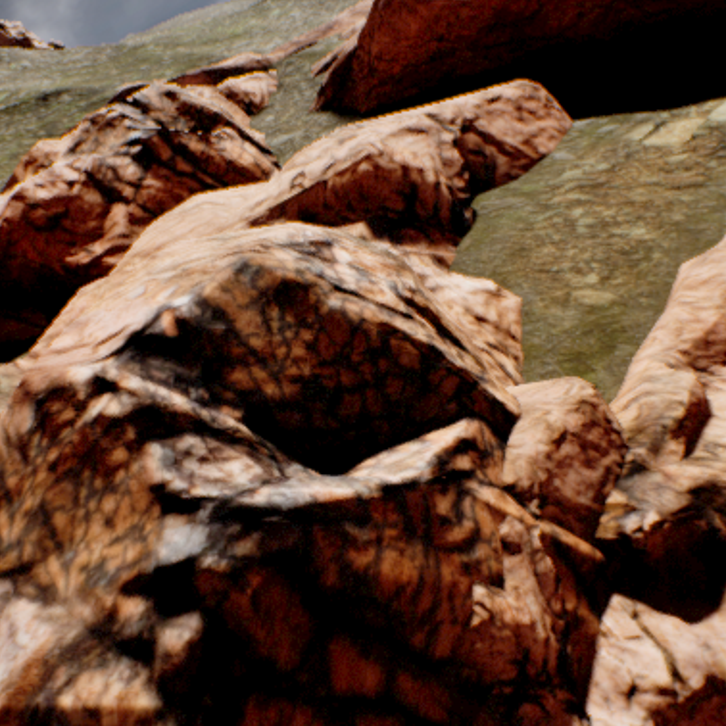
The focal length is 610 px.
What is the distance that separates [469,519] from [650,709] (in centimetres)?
352

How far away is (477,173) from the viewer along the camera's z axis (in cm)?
2558

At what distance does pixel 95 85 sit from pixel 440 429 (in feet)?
205

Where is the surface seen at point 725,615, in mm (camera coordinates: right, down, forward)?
(5362, 3824, 9724)

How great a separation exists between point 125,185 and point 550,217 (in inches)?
688

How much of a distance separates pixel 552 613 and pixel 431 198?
1599cm

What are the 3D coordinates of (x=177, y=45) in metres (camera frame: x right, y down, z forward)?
(-20.19, -33.94, 66.13)

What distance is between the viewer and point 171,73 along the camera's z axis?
55.9 metres

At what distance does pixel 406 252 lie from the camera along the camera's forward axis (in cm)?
2014

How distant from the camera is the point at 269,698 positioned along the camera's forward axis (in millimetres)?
6800

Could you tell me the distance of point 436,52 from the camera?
1401 inches

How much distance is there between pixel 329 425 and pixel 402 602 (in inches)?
120

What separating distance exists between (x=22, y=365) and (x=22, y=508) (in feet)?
48.7

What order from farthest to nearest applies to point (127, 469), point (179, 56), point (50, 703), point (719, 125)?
1. point (179, 56)
2. point (719, 125)
3. point (127, 469)
4. point (50, 703)

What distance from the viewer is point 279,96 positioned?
4437 centimetres

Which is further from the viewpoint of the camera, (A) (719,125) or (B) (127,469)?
(A) (719,125)

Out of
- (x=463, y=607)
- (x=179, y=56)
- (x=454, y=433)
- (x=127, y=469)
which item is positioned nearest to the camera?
(x=127, y=469)

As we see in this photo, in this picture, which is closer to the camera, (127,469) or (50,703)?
(50,703)

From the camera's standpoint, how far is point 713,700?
8.76 metres

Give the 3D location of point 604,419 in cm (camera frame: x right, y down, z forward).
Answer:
(425, 106, 1160)

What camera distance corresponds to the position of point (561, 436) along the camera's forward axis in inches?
432

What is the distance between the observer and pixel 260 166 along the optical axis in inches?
1221

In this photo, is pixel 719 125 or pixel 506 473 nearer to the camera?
pixel 506 473
